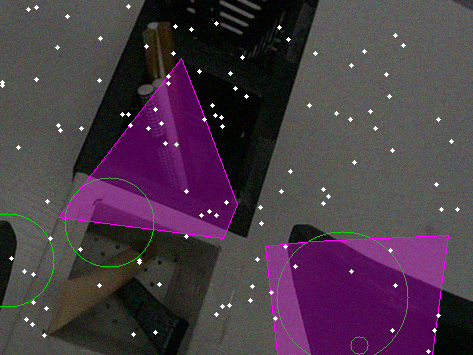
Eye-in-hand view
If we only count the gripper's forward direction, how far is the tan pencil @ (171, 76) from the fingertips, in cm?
14.5

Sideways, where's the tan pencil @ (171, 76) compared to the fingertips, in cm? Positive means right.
0.6

